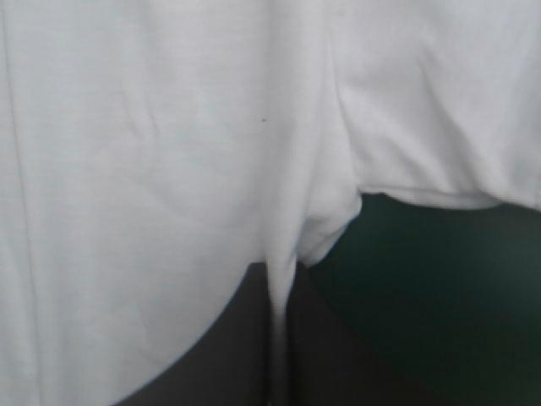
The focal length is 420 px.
[INFO] depth to the surface at 194,28: 130 mm
[INFO] depth order the surface at 261,300 vs the surface at 269,176 - farther: The surface at 269,176
[INFO] range to the surface at 259,293: 98 mm
[INFO] the surface at 429,172 depth value: 114 mm
[INFO] sensor-to-surface at 294,216 distance: 118 mm
[INFO] distance from camera to the surface at 294,49: 117 mm
